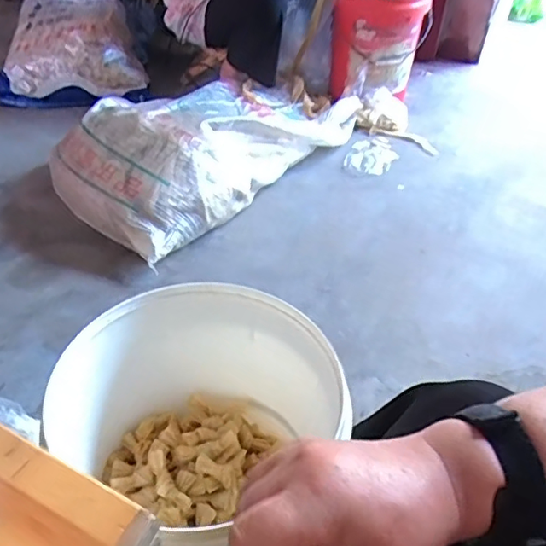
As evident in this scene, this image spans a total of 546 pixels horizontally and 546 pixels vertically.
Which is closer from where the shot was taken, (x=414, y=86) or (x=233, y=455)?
(x=233, y=455)

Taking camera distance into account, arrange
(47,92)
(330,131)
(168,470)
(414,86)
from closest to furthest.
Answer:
1. (168,470)
2. (330,131)
3. (47,92)
4. (414,86)

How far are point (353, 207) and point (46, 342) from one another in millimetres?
818

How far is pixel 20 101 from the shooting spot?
73.36 inches

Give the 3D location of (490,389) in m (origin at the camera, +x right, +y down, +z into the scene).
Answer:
(0.179, 0.096, 0.450)

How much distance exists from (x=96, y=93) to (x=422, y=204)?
3.775 feet

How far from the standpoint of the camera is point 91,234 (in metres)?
1.289

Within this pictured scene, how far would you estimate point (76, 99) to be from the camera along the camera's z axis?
6.024 feet

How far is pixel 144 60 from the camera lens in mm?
2061

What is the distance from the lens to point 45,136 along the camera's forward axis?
1.676 meters

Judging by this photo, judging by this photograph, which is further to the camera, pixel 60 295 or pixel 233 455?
pixel 60 295

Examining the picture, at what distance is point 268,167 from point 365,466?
122.3cm

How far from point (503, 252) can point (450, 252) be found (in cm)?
13.6

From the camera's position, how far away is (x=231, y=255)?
4.238 ft

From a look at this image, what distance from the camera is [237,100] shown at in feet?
5.309

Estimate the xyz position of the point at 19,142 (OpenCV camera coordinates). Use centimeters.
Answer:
(-77.8, -40.1, 167.7)

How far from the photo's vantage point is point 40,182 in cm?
144.0

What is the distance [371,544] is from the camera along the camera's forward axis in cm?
24.6

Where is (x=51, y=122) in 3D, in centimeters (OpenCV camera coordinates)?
(-71.2, -48.5, 176.0)

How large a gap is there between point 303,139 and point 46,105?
93.5cm

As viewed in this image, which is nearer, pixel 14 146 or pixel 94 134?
pixel 94 134

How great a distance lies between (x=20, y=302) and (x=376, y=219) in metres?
0.847

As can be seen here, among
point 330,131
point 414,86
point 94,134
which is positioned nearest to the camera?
point 94,134
